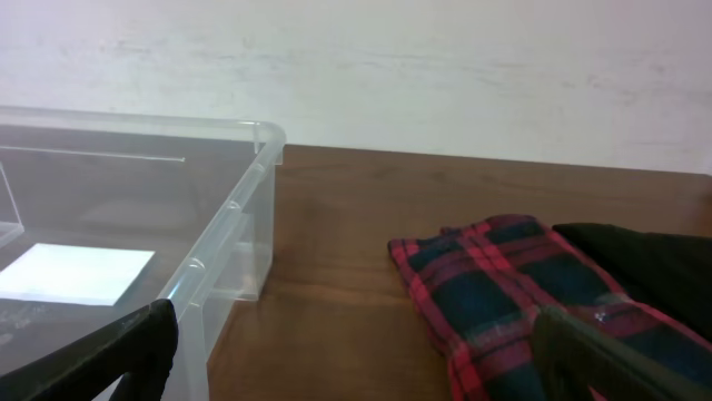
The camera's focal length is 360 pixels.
the black garment @ (x=659, y=263) camera depth ... 0.32 m.
the black garment @ (x=659, y=263) left/right from fingers ... Right: 0.27 m.
